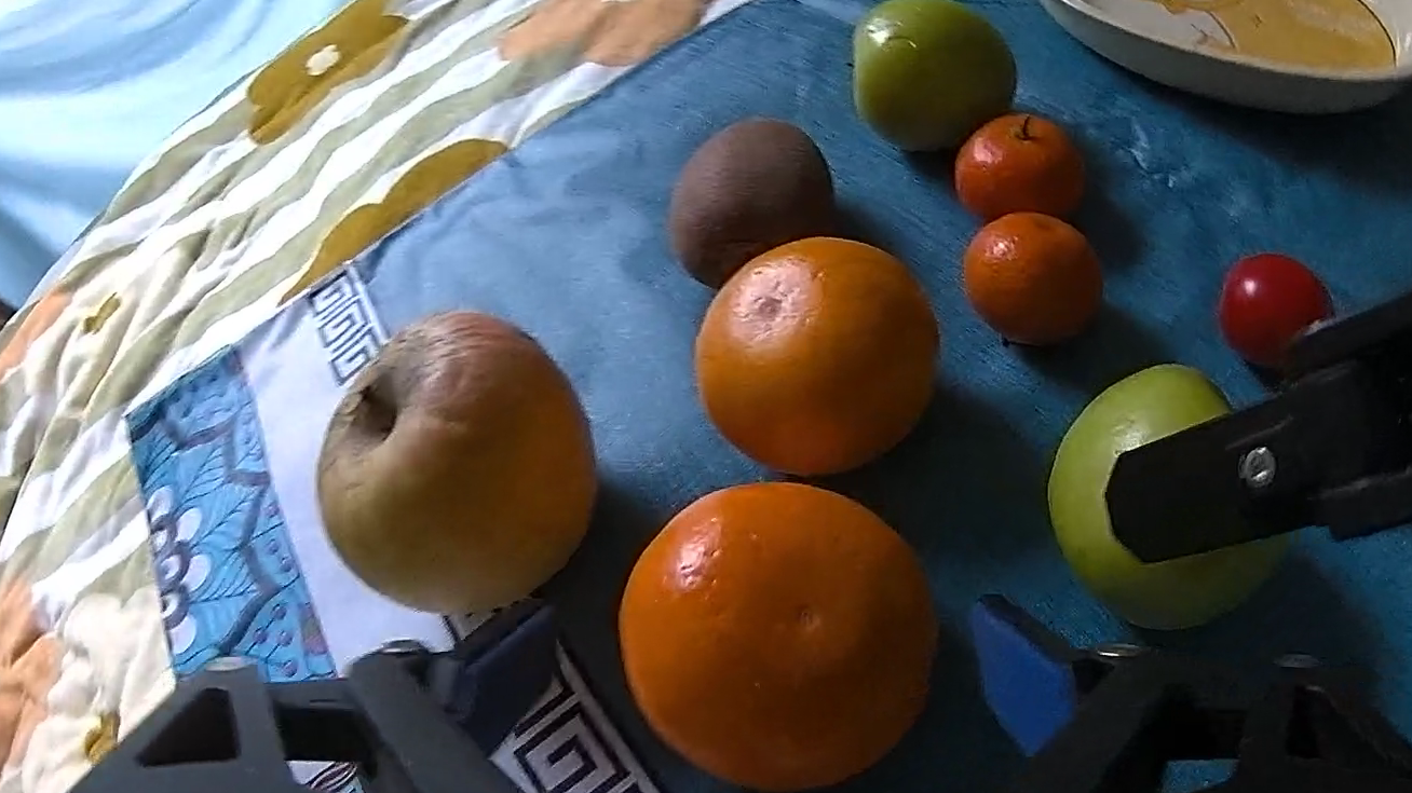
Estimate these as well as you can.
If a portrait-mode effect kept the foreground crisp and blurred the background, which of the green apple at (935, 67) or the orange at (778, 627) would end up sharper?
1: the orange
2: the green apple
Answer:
1
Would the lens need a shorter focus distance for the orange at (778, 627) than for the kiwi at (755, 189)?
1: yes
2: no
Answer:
1
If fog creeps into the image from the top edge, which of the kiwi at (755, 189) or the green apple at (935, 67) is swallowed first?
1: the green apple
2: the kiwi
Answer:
1
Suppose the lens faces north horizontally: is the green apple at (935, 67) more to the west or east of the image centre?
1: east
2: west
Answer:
1
